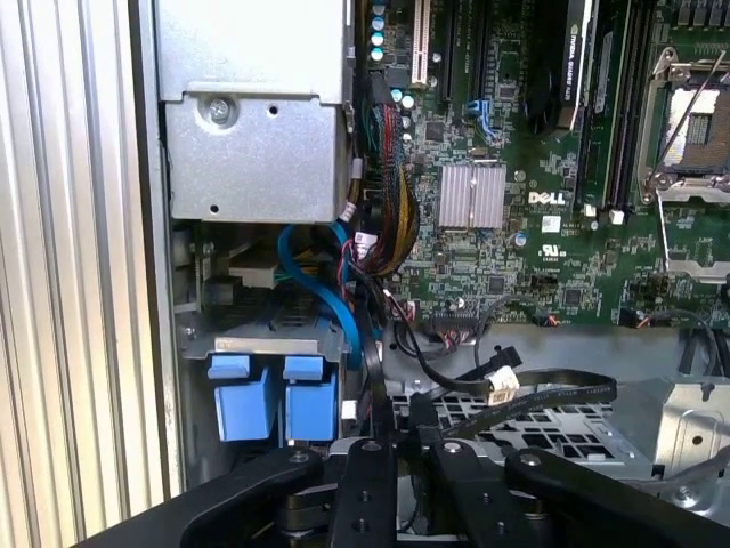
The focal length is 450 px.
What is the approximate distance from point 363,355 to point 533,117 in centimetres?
17.3

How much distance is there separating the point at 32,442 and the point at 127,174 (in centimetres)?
23.6

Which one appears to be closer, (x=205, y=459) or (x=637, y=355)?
(x=205, y=459)

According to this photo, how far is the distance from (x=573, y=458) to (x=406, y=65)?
10.52 inches

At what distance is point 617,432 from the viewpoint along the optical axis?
30.1 cm

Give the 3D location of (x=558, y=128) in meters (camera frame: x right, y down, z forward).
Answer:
(0.104, -0.081, 0.242)

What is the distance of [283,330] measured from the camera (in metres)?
0.204

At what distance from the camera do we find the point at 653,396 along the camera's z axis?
0.271 m

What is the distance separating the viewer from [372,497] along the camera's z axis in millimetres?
89

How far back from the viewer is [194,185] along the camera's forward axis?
0.168 meters

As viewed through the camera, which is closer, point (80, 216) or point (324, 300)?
point (324, 300)

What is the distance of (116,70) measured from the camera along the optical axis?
31.6 cm

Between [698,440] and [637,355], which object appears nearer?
[698,440]

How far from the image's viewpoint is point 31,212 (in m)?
0.331

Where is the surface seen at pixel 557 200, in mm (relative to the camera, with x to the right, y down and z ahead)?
(133, -55, 313)

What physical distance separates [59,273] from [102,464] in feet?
0.535

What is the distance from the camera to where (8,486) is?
0.374 m

